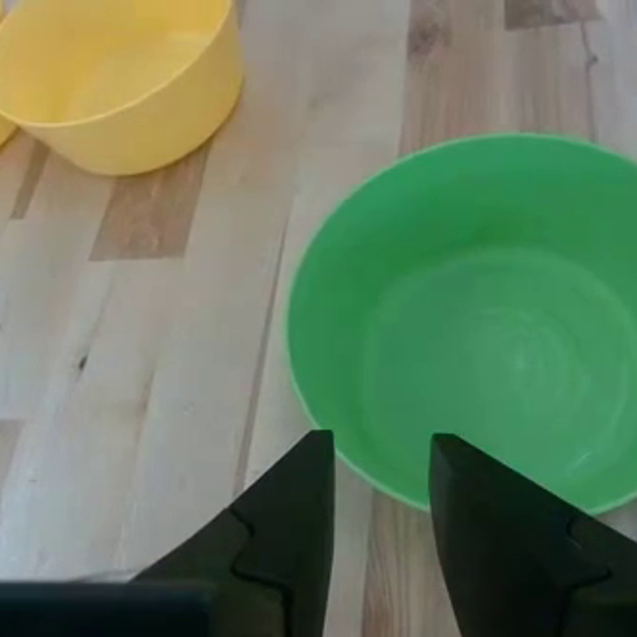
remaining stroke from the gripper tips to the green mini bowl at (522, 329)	10.4 centimeters
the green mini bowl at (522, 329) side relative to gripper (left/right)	right
